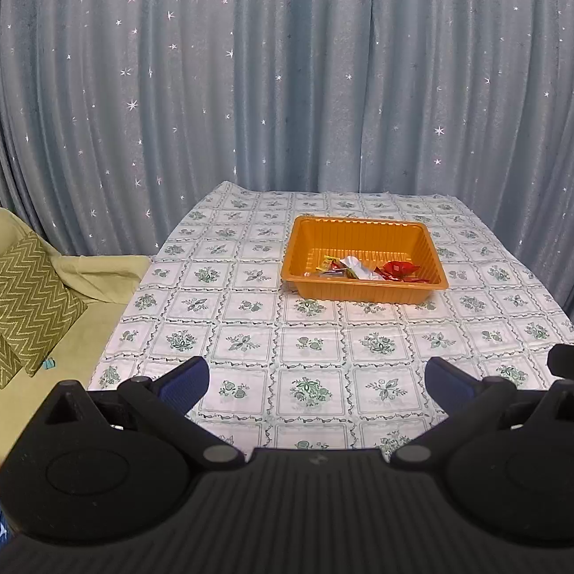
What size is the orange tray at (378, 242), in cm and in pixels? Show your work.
True span ≈ 27.2 cm
Opposite edges: (285, 256), (441, 264)
Span in pixels = √((441 - 285)² + (264 - 256)²) = 156 px
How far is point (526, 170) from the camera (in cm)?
95.7
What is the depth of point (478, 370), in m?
0.435
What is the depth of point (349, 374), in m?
0.438
